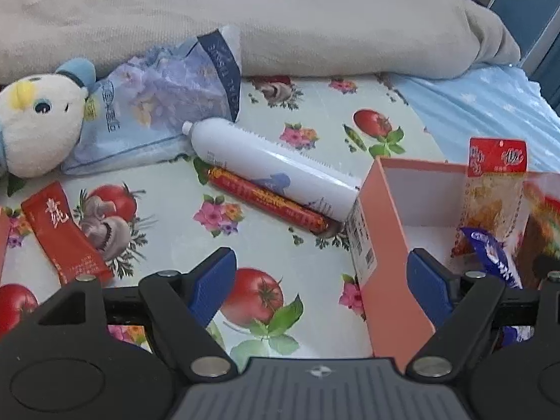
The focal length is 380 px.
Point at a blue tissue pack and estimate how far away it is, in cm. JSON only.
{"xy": [163, 103], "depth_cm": 43.9}
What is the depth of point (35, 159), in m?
0.323
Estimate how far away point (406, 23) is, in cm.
73.3
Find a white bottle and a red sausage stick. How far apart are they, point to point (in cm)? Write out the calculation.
White bottle: pixel (273, 168), depth: about 42.9 cm
Red sausage stick: pixel (268, 203), depth: about 43.1 cm
Offset across the image: about 4.1 cm
Depth offset = 43.1 - 42.9 = 0.2 cm
Distance = sqrt(offset across the image^2 + depth offset^2) = sqrt(4.1^2 + 0.2^2) = 4.1 cm
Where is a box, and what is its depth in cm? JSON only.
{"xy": [391, 294], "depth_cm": 32.3}
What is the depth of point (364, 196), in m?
0.402
